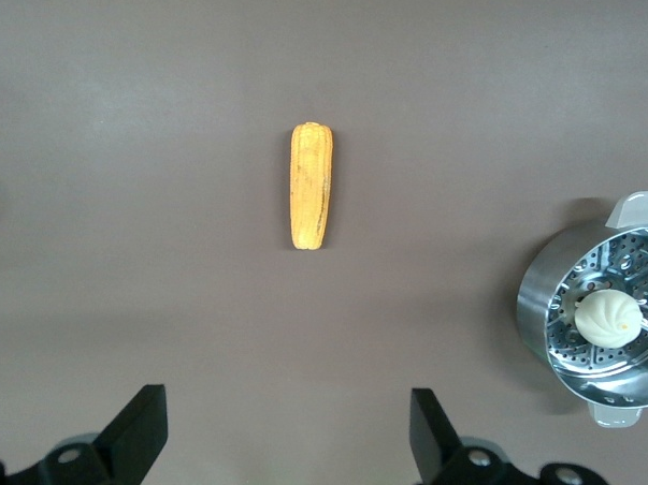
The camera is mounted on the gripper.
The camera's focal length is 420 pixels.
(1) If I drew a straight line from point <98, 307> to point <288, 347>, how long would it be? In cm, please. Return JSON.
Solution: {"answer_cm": 27.2}
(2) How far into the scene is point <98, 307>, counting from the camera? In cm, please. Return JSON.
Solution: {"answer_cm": 57.3}
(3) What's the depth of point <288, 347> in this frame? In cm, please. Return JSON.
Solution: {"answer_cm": 59.2}
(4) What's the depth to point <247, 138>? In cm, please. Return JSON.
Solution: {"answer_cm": 53.1}
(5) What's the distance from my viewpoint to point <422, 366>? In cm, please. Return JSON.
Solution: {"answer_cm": 60.3}
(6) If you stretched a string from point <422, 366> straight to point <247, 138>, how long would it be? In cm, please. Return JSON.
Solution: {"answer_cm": 40.1}
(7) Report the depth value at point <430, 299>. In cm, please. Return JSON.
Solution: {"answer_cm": 58.1}
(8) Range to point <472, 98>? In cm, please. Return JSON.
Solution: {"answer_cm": 52.7}
